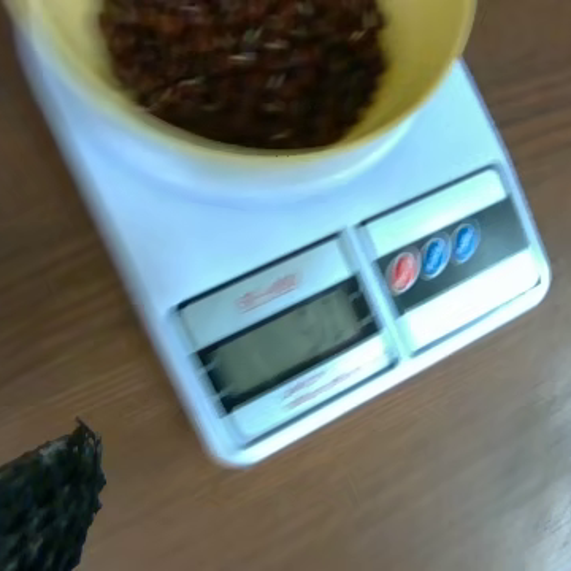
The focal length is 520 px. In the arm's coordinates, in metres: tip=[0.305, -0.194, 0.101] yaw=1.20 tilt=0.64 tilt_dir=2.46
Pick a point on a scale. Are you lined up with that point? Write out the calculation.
Scale: at (300, 341)
Going straight down, the gripper lands at: (286, 418)
Gap right in the image ≈ 0.004 m
Gap up in the image ≈ 0.027 m
Image right, in the arm's axes = (cos(yaw), sin(yaw)) = (cos(1.20), sin(1.20)) = (0.362, 0.932)
Image up, in the arm's axes = (-sin(yaw), cos(yaw)) = (-0.932, 0.362)
Move = gap right · image right + gap up · image up = 0.004 · (0.362, 0.932) + 0.027 · (-0.932, 0.362) = (-0.024, 0.014) m
Target = tip + move = (0.305, -0.194) + (-0.024, 0.014) = (0.281, -0.180) m
Length of the move = √((-0.024)² + 0.014²) = 0.028 m
Lined up (within 0.02 m)? 0.028 ≥ 0.02, so no
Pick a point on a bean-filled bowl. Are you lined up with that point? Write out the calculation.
Bean-filled bowl: at (430, 72)
Going straight down, the gripper lands at: (286, 418)
Gap right in the image ≈ 0.031 m
Gap up in the image ≈ 0.100 m
Image right, in the arm's axes = (cos(yaw), sin(yaw)) = (cos(1.20), sin(1.20)) = (0.362, 0.932)
Image up, in the arm's axes = (-sin(yaw), cos(yaw)) = (-0.932, 0.362)
Move = gap right · image right + gap up · image up = 0.031 · (0.362, 0.932) + 0.100 · (-0.932, 0.362) = (-0.082, 0.065) m
Target = tip + move = (0.305, -0.194) + (-0.082, 0.065) = (0.223, -0.129) m
Length of the move = √((-0.082)² + 0.065²) = 0.105 m
Lined up (within 0.02 m)? 0.105 ≥ 0.02, so no
